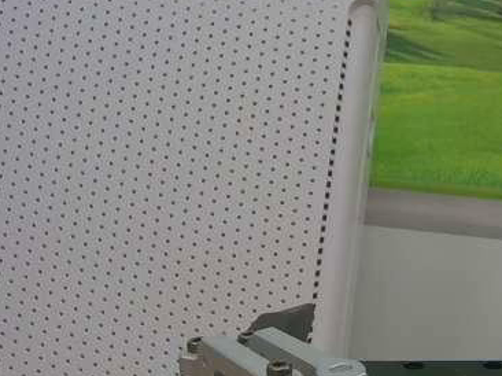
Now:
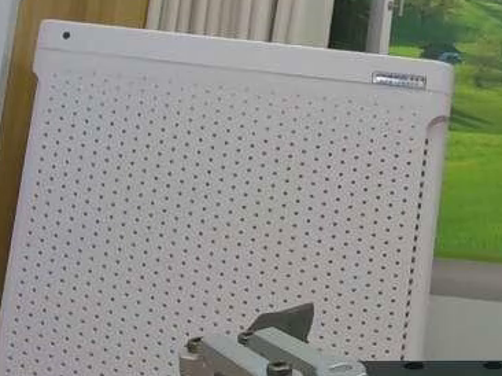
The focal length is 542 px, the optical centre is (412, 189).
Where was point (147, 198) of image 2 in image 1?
[65, 77]
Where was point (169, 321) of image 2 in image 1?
[85, 201]
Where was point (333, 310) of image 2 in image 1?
[252, 190]
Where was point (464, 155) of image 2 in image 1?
[419, 88]
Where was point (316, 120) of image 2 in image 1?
out of view
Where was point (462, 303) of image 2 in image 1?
[416, 236]
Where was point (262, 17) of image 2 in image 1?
out of view
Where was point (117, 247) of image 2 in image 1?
[33, 127]
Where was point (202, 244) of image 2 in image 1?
[120, 124]
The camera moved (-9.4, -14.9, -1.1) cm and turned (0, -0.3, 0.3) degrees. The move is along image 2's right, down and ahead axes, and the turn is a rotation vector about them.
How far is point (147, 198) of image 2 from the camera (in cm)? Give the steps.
Match in image 1: (65, 77)
Lens distortion: small
With the camera's turn undone = (65, 77) rotated by (0, 0.3, -0.3) degrees = (68, 79)
Parallax in y = 79 - 198 = -119 px
Pixels from centre = 79 - 189 = -110 px
Depth = (focal length * move down - pixels from centre * move ahead) / parallax = (542 * (-14.9) - (-110) * (-1.1)) / (-119) = (-8075.8 - 121) / (-119) = -8196.8 / (-119) = 68.9 cm
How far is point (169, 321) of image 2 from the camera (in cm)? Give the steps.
Match in image 1: (85, 201)
Lens distortion: small
With the camera's turn undone = (85, 201) rotated by (0, 0.3, -0.3) degrees = (89, 203)
Parallax in y = 203 - 321 = -118 px
Pixels from centre = 203 - 189 = 14 px
Depth = (focal length * move down - pixels from centre * move ahead) / parallax = (542 * (-14.9) - 14 * (-1.1)) / (-118) = (-8075.8 - (-15.4)) / (-118) = -8060.4 / (-118) = 68.3 cm
